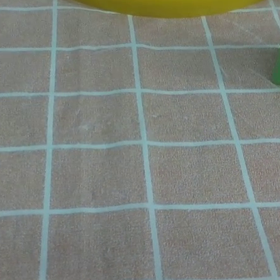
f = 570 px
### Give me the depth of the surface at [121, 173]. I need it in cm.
26.7 cm, roughly.

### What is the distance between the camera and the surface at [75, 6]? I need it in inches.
Around 14.1 in.

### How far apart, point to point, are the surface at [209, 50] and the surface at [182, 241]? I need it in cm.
Approximately 13.6 cm.

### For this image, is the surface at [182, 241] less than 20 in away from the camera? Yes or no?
yes

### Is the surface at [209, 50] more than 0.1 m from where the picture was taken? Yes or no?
yes

